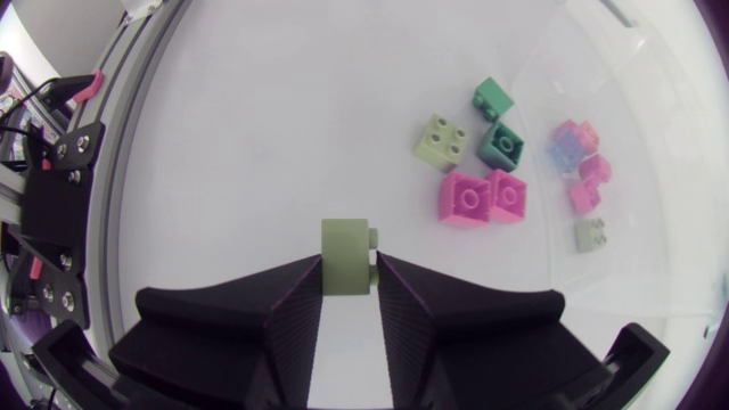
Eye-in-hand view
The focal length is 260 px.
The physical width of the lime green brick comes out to 18 millimetres.
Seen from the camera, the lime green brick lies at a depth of 98 millimetres.
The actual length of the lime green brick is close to 30 millimetres.
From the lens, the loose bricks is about 168 millimetres away.
